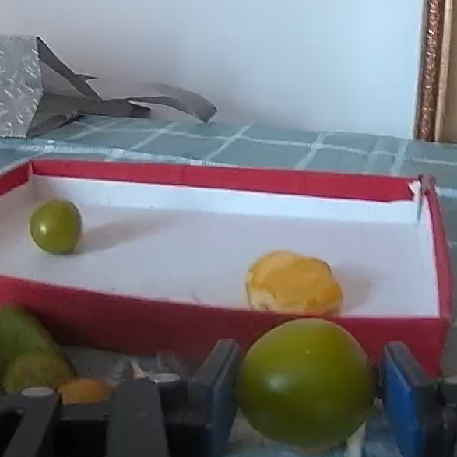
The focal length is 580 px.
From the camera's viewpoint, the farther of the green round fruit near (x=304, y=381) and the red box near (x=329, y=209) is the red box.
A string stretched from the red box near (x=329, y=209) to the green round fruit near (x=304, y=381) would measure 29.8 cm.
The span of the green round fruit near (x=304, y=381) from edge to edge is 3.1 cm.
